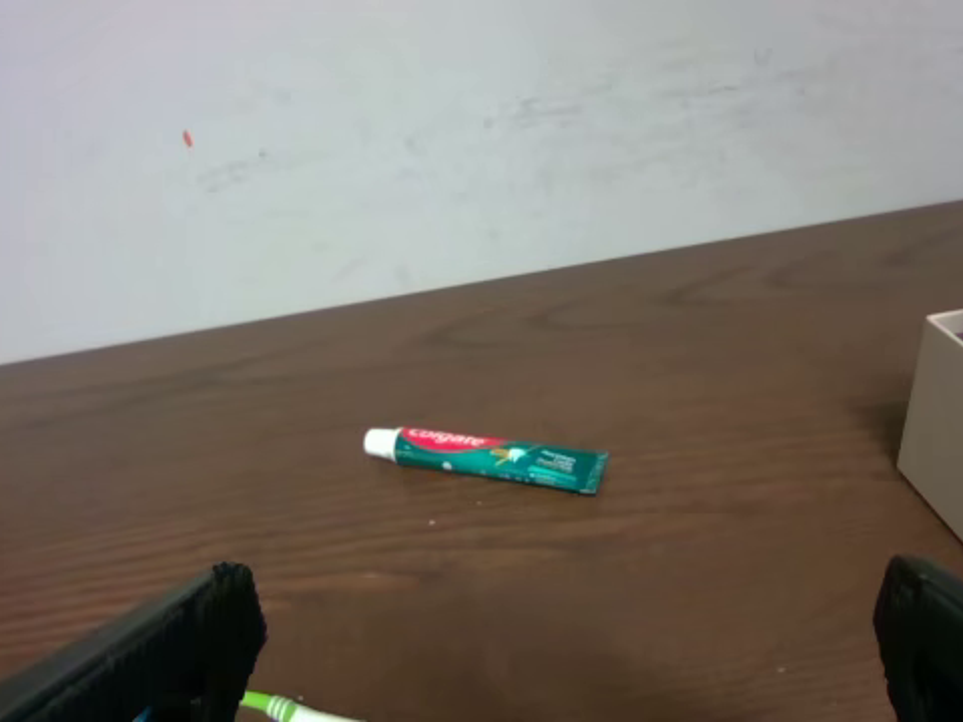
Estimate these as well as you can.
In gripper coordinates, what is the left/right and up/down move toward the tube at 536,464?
The gripper should go 9 mm to the left and 140 mm down.
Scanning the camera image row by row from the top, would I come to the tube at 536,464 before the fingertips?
Yes.
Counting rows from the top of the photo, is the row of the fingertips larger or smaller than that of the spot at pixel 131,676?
The row number is smaller for the fingertips.
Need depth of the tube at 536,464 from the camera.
Depth: 366 mm.
